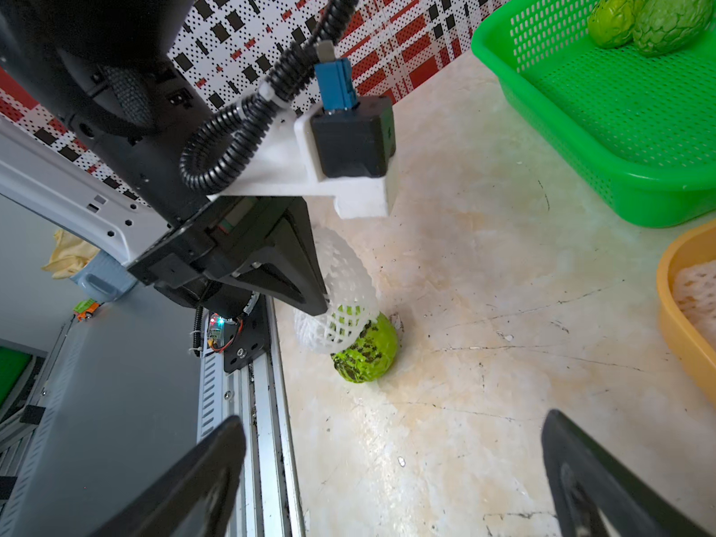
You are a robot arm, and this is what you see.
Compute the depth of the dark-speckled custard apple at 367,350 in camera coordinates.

Roughly 11.0 inches.

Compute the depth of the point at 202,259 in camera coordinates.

Roughly 5.9 inches.

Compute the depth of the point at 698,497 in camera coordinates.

Roughly 6.6 inches.

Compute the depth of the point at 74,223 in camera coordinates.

Roughly 12.8 inches.

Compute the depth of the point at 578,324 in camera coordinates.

Roughly 9.8 inches.

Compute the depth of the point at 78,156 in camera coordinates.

Roughly 23.2 inches.

